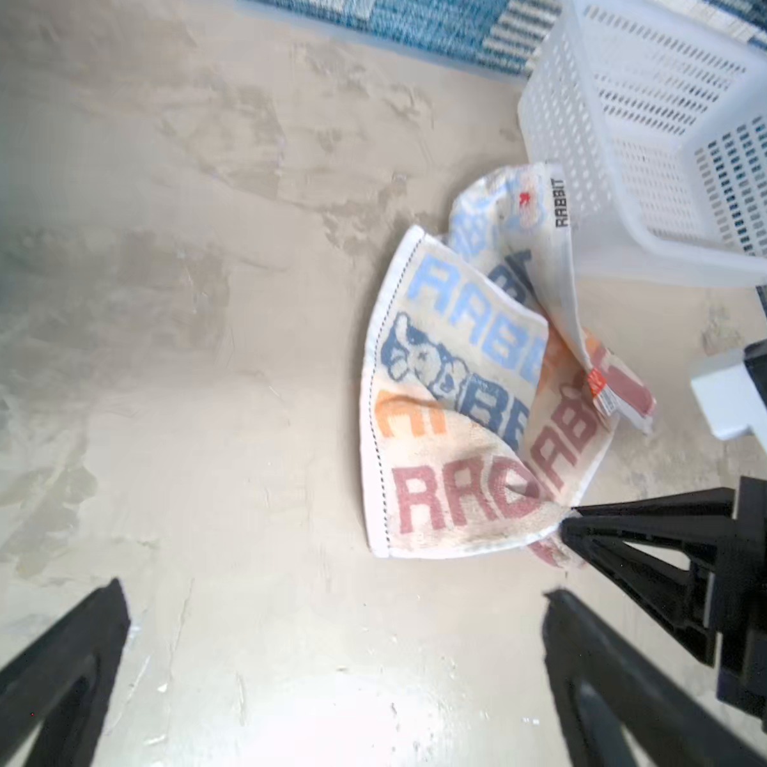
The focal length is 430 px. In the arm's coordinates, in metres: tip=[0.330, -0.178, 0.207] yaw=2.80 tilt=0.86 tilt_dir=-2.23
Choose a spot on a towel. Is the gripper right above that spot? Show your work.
Towel: pixel (490, 403)
Where the gripper would land: (225, 565)
Offset right in the picture ≈ 0.208 m
Offset up in the picture ≈ 0.112 m
Picture right, in the arm's axes = (cos(yaw), sin(yaw)) = (cos(2.80), sin(2.80)) = (-0.942, 0.335)
Picture up, in the arm's axes = (-sin(yaw), cos(yaw)) = (-0.335, -0.942)
Move = offset right · picture right + offset up · picture up = 0.208 · (-0.942, 0.335) + 0.112 · (-0.335, -0.942) = (-0.233, -0.036) m
New position = tip + move = (0.330, -0.178) + (-0.233, -0.036) = (0.097, -0.214) m
Length of the move = √((-0.233)² + (-0.036)²) = 0.236 m
Lined up (within 0.02 m)? 0.236 ≥ 0.02, so no
